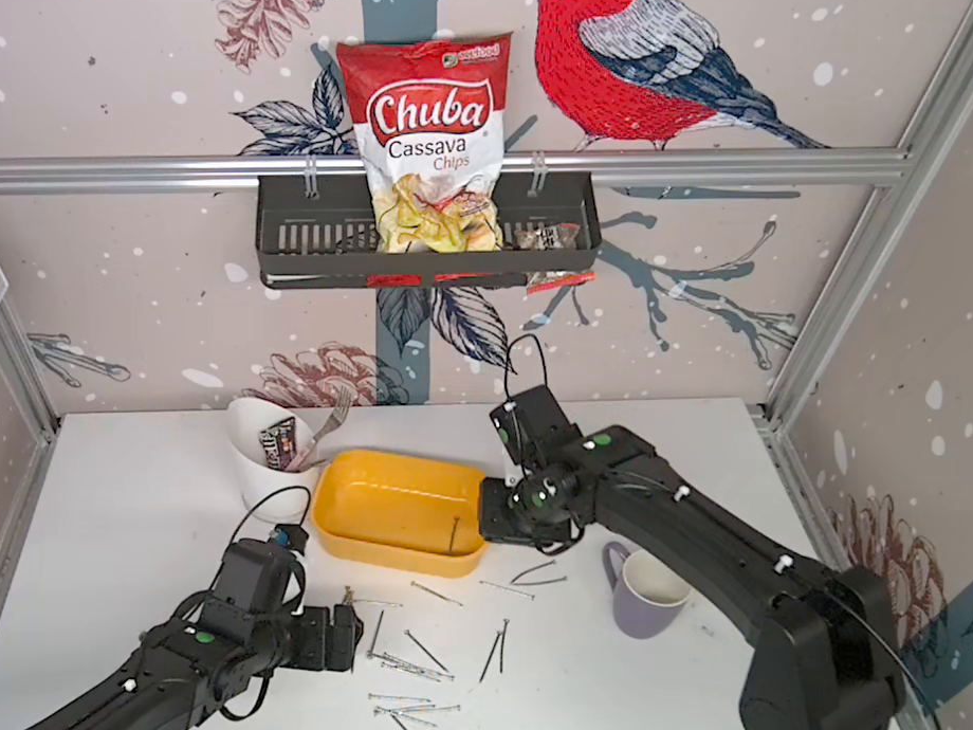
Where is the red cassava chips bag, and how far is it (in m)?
(428, 110), 0.813 m
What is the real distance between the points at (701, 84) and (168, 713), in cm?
90.1
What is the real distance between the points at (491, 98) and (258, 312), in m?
0.472
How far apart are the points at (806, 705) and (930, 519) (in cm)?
65.4
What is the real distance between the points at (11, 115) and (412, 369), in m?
0.643
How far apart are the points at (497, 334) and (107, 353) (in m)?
0.610
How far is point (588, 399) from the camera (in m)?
1.263
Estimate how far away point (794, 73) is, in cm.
89.8
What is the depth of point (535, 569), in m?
1.046
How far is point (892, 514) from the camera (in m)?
1.022
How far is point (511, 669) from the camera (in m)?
0.961
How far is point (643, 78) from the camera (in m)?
0.907
